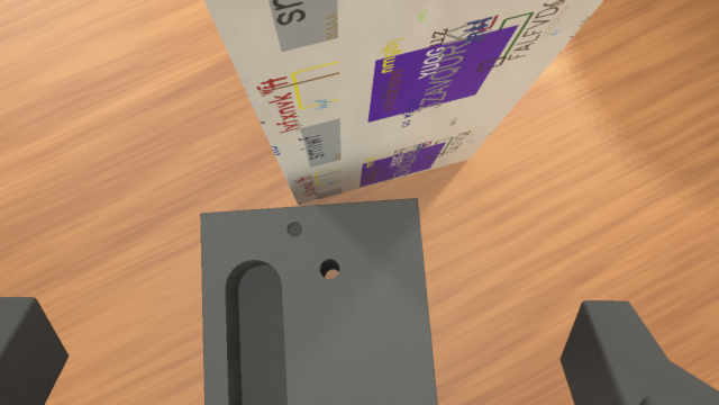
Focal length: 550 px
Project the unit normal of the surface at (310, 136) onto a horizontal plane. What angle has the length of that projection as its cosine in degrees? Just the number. 0
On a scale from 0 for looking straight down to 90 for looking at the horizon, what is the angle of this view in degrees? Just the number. 11
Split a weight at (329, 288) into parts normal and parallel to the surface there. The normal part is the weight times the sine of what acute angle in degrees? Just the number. 90
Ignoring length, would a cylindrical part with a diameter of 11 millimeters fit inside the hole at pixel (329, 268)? No
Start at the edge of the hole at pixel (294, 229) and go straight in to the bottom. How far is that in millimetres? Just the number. 3
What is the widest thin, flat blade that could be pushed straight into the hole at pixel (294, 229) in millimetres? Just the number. 6
